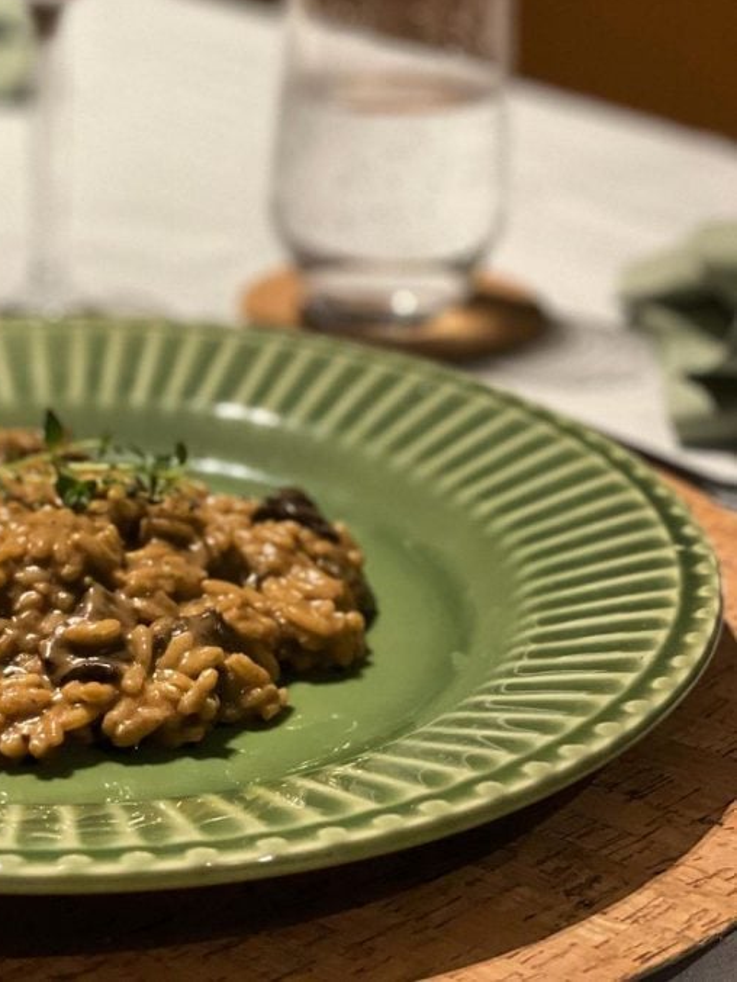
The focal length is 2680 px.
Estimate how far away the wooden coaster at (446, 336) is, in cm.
90.8
